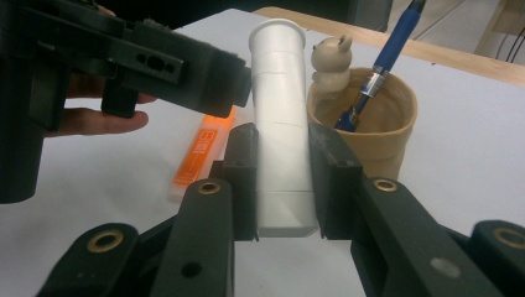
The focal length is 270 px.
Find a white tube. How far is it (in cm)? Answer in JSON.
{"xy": [286, 219], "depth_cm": 7.6}
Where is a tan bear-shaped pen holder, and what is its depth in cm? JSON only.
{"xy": [378, 140], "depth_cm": 14.7}
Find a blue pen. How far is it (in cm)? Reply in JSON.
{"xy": [347, 123], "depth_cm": 18.6}
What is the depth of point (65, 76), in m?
0.097
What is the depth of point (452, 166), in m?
0.222
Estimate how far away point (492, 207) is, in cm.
19.3
